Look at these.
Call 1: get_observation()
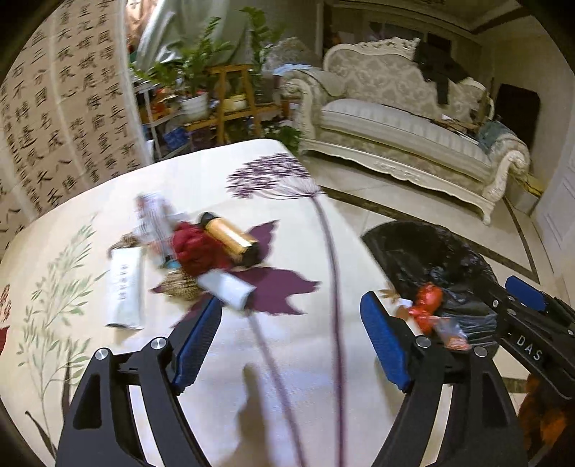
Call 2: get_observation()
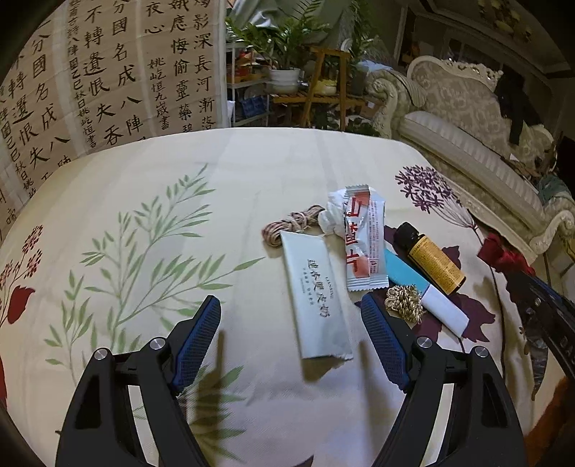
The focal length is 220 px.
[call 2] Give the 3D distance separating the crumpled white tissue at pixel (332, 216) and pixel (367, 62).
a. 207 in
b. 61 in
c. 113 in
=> c.
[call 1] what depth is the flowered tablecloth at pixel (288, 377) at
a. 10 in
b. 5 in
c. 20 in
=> b.
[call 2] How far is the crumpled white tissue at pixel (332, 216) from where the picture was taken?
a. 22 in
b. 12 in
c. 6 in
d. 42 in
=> c.
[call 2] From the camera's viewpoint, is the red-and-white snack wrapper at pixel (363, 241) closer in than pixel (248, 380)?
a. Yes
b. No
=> b.
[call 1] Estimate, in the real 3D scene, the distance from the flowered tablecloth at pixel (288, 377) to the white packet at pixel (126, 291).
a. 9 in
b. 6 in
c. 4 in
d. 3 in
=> b.
